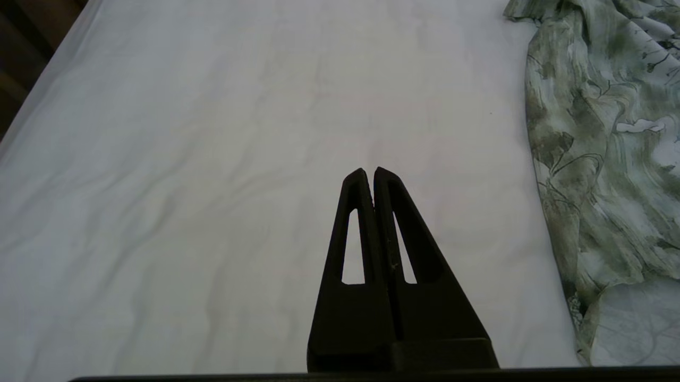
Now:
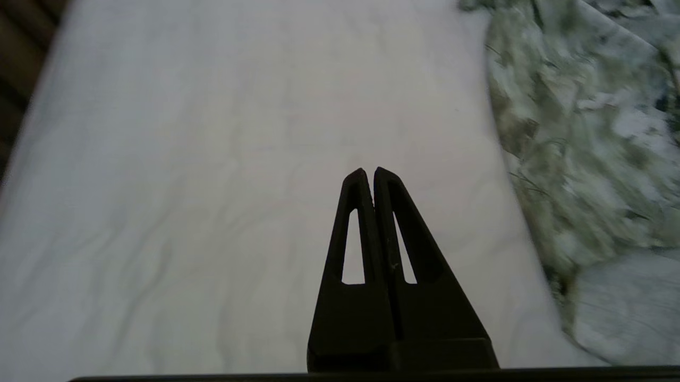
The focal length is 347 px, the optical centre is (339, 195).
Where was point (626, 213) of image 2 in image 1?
[657, 241]
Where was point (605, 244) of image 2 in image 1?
[634, 267]
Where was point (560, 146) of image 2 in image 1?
[596, 162]
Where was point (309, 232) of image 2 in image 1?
[321, 209]
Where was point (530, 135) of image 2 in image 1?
[564, 147]
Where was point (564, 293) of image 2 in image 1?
[583, 312]
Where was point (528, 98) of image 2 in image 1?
[566, 113]
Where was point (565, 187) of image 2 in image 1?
[595, 205]
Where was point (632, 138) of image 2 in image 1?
[671, 168]
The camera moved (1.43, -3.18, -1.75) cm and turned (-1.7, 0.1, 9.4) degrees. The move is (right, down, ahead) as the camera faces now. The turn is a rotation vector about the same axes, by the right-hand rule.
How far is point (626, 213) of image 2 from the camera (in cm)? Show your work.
Match in image 1: (657, 241)
Lens distortion: small
Without the rotation = (657, 241) rotated by (1.7, -0.1, -9.4) degrees = (658, 178)
Shift in y = 178 − 213 = -35 px
Pixels from centre = 178 − 195 = -17 px
Depth = (focal length × move down − pixels from centre × move ahead) ÷ shift = (347 × (-3.18) − (-17) × (-1.75)) ÷ (-35) = (-1103.46 − 29.75) ÷ (-35) = -1133.21 ÷ (-35) = 32.4 cm
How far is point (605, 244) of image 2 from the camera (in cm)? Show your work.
Match in image 1: (634, 267)
Lens distortion: small
Without the rotation = (634, 267) rotated by (1.7, -0.1, -9.4) degrees = (639, 208)
Shift in y = 208 − 244 = -36 px
Pixels from centre = 208 − 195 = 13 px
Depth = (focal length × move down − pixels from centre × move ahead) ÷ shift = (347 × (-3.18) − 13 × (-1.75)) ÷ (-36) = (-1103.46 − (-22.75)) ÷ (-36) = -1080.71 ÷ (-36) = 30.0 cm
